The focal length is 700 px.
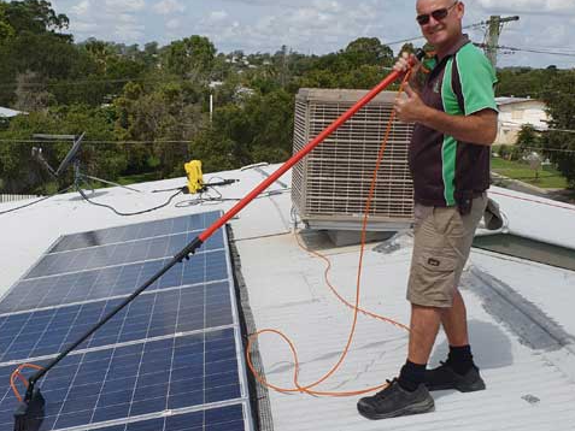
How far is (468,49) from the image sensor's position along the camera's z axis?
362 cm

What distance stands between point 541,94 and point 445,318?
48.3 m

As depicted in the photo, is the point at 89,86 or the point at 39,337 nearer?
the point at 39,337

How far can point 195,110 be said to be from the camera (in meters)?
45.9

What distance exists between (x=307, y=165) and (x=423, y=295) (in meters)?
3.51

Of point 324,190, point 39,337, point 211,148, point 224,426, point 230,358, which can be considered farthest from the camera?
point 211,148

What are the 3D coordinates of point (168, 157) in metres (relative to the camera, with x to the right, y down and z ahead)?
(-7.61, -3.73, 44.50)

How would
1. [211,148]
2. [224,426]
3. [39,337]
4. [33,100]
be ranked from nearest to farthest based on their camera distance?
[224,426], [39,337], [211,148], [33,100]

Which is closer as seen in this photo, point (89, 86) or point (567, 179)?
point (567, 179)

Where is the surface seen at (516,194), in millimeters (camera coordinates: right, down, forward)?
(3905, -361, 12023)

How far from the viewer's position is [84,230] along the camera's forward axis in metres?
10.2

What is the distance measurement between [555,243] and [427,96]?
4.87m

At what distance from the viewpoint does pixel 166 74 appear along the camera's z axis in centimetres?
6849

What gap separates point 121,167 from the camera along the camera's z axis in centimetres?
3897

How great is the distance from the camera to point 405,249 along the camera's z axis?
7096 millimetres

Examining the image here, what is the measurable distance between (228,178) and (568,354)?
10239 millimetres

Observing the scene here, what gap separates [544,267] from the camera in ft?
23.6

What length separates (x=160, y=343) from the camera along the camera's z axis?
4727 millimetres

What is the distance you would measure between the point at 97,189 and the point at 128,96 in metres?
35.0

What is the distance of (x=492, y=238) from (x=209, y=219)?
10.9 feet

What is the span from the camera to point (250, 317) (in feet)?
18.2

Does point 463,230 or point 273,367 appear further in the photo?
point 273,367

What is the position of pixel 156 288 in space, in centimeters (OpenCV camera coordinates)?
(-112, 62, 595)
